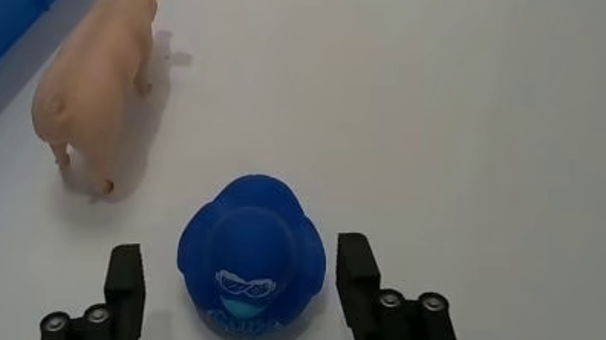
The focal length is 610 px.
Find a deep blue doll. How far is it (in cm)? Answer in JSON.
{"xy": [253, 255], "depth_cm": 16.2}
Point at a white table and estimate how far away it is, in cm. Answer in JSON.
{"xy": [469, 17], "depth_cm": 29.9}
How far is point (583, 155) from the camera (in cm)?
24.3
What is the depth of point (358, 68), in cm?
27.5
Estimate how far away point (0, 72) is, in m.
0.265
